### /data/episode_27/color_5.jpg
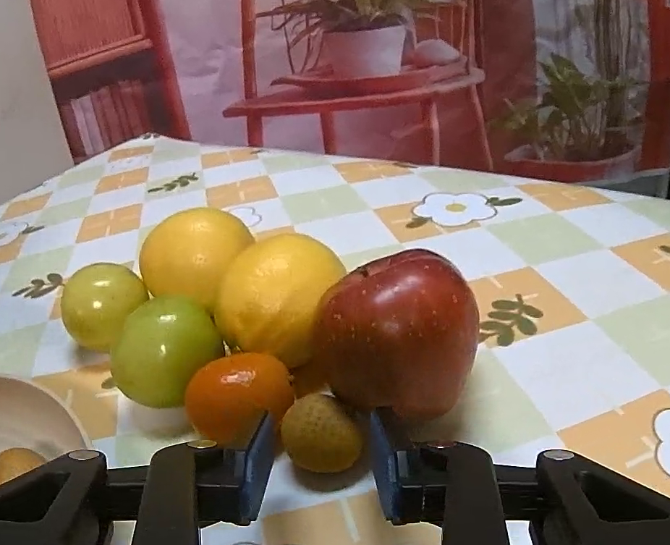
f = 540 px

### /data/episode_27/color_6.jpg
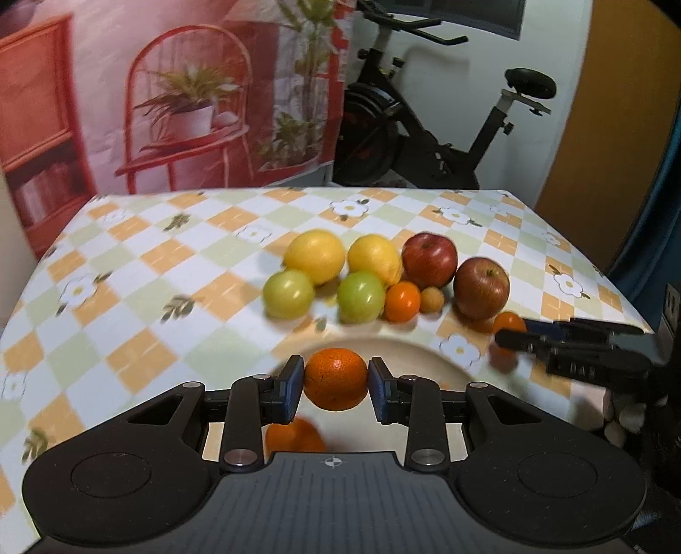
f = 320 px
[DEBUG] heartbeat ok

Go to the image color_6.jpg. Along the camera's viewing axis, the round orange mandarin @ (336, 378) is 0.147 m out.
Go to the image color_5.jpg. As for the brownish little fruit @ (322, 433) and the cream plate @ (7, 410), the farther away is the cream plate.
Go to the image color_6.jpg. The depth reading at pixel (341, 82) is 1.116 m.
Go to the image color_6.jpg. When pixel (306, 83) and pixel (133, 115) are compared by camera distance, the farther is pixel (306, 83).
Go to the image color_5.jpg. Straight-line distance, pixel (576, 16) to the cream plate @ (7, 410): 1.056 m.
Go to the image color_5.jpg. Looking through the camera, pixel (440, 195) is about 0.378 m away.
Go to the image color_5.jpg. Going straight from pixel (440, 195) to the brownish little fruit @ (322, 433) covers 0.244 m.
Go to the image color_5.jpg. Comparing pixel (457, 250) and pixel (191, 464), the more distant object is pixel (457, 250).
